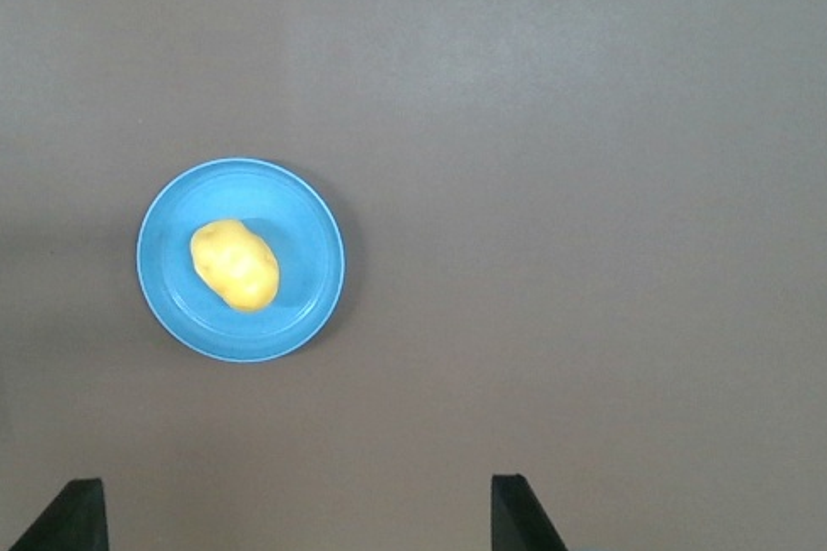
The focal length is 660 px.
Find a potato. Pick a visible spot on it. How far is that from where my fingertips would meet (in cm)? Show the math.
Where the fingertips would meet: at (299, 487), depth ~ 16.4 cm
Potato: at (237, 262), depth ~ 57.5 cm
Forward = object depth - fingertip depth = 57.5 - 16.4 = 41.1 cm
Right of the fingertips ~ -8.1 cm
Down from the fingertips ~ -4.8 cm
Straight-line distance = sqrt(forward**2 + right**2 + down**2) = sqrt(41.1**2 + (-8.1)**2 + (-4.8)**2) = 42.2 cm
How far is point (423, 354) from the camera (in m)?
0.648
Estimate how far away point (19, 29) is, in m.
0.606
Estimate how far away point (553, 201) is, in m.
0.615
